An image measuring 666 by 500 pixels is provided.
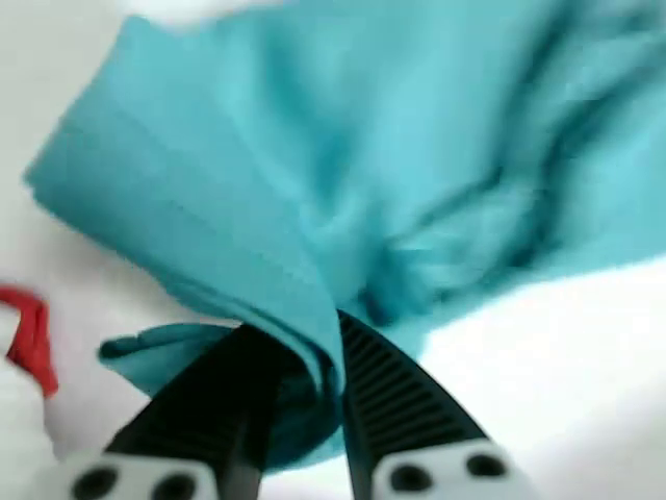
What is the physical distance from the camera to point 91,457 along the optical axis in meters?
0.075

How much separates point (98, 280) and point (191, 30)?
101mm

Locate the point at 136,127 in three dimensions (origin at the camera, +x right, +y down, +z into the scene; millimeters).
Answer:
(-52, -32, 124)

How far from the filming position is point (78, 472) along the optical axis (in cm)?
7.1

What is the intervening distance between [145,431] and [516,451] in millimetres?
210

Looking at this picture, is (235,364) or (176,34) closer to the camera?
(235,364)

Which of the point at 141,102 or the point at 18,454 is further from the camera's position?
the point at 18,454

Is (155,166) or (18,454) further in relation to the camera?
(18,454)

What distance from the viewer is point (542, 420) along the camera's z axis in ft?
0.746

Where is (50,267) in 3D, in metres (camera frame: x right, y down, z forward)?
(-0.107, 0.007, 0.179)

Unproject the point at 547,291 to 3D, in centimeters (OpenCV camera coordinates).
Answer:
(8.7, 1.7, 19.0)

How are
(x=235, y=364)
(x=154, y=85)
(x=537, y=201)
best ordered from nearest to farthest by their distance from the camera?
1. (x=235, y=364)
2. (x=154, y=85)
3. (x=537, y=201)

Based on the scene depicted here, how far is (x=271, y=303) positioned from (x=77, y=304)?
110mm

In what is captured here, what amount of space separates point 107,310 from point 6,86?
0.288 feet

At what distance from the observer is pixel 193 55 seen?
127 millimetres

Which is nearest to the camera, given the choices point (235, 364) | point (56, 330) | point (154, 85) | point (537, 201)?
point (235, 364)

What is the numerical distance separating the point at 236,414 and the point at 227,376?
12 mm

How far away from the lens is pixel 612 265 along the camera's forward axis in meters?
0.177

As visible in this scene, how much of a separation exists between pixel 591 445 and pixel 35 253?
0.266m

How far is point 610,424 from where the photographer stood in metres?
0.230

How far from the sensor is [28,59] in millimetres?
141

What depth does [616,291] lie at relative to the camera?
190 mm

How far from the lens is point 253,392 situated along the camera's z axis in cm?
9.6
